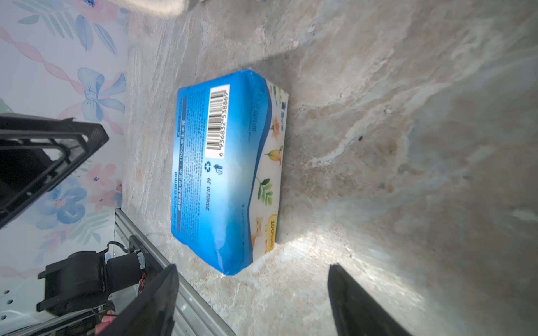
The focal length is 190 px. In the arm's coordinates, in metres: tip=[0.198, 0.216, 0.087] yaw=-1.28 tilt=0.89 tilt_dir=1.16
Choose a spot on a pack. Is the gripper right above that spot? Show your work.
Pack: at (221, 174)
Where the gripper would land: (324, 240)
Gap right in the image ≈ -0.050 m
Gap up in the image ≈ 0.048 m
Image right, in the arm's axes = (cos(yaw), sin(yaw)) = (cos(-1.28), sin(-1.28)) = (0.287, -0.958)
Image up, in the arm's axes = (-sin(yaw), cos(yaw)) = (0.958, 0.287)
Move = gap right · image right + gap up · image up = -0.050 · (0.287, -0.958) + 0.048 · (0.958, 0.287) = (0.032, 0.062) m
Target = tip + move = (0.198, 0.216) + (0.032, 0.062) = (0.230, 0.278) m
Length of the move = √(0.032² + 0.062²) = 0.070 m
Lined up (within 0.02 m)? 0.070 ≥ 0.02, so no
